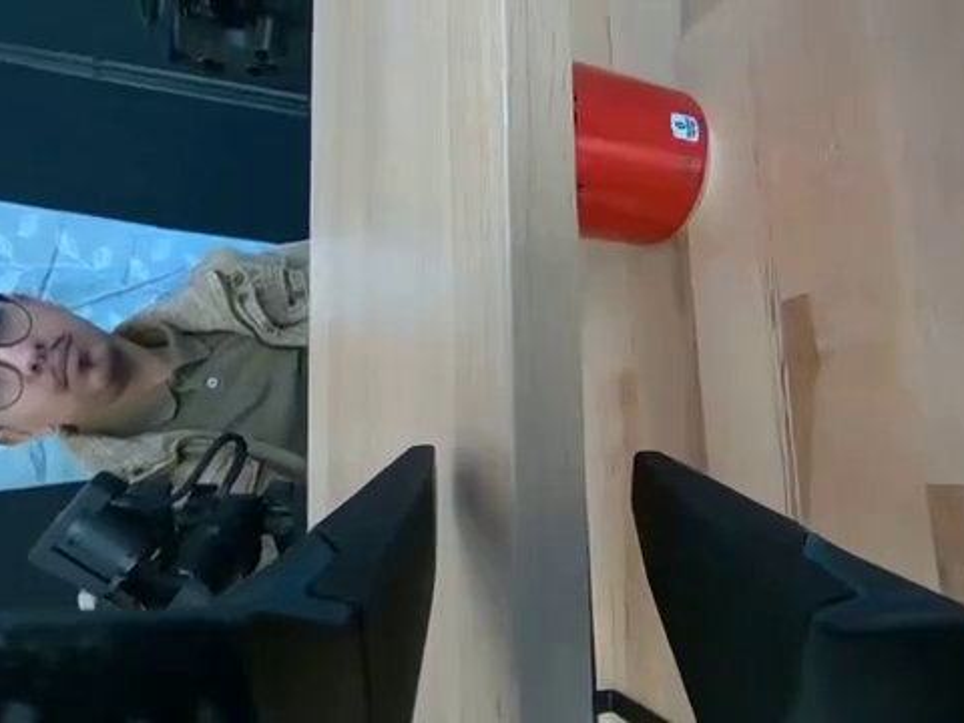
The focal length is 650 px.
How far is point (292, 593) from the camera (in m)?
0.060
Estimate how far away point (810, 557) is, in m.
0.069
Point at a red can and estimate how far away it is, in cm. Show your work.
Position in the image: (641, 121)
Edge pixels: (641, 81), (641, 244)
Size in the image = 244 - 81 = 163 px
Real size ~ 6.6 cm
Distance from the camera = focal length * real size / size in the image = 650 * 6.6 / 163 = 26.3 cm
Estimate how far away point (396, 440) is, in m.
0.145
